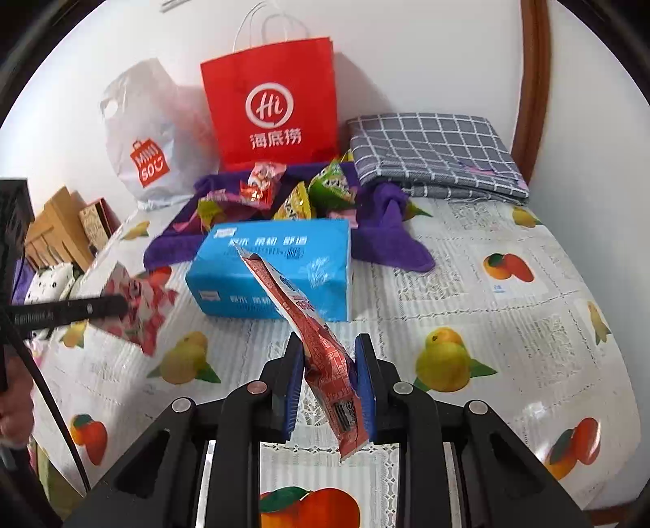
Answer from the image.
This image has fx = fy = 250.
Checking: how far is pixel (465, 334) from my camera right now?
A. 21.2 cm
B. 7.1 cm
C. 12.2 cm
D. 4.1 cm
A. 21.2 cm
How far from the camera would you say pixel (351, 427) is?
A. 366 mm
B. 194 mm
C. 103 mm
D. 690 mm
C. 103 mm
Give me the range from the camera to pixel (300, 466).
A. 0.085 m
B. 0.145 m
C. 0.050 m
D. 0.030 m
B. 0.145 m
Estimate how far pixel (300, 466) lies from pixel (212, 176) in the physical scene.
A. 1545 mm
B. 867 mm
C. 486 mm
C. 486 mm
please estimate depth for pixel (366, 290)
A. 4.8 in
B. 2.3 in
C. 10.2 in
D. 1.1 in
C. 10.2 in
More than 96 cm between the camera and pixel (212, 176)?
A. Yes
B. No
B. No
